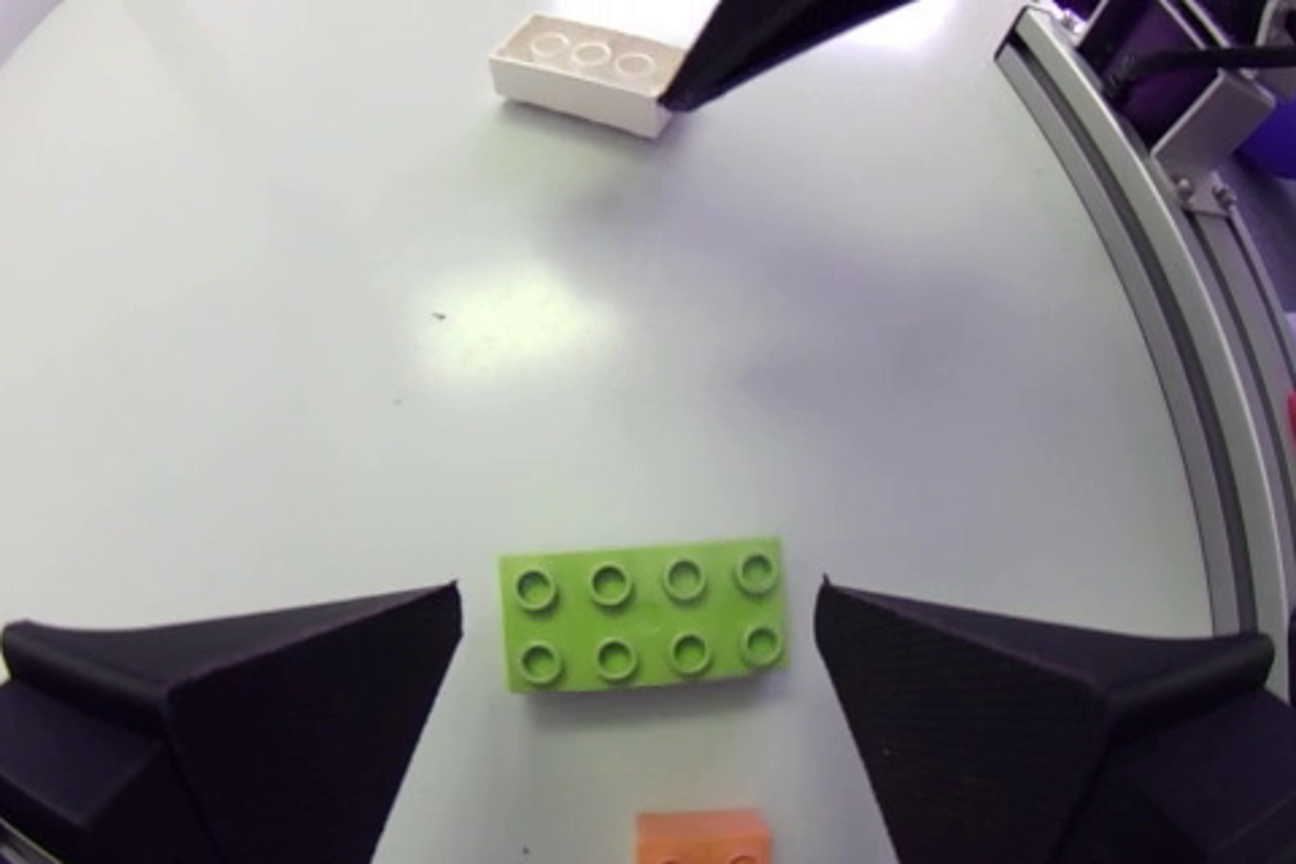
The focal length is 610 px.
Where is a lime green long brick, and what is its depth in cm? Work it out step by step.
Pixel: (641, 619)
Edge pixels: (503, 626), (783, 605)
Size in pixels = sqrt((783 - 503)^2 + (626 - 605)^2) = 281 px
Actual size: about 6.1 cm
Depth = focal length * actual size / size in pixels = 610 * 6.1 / 281 = 13.2 cm
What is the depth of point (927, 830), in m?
0.068
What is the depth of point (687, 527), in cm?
15.6
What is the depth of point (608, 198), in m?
0.184
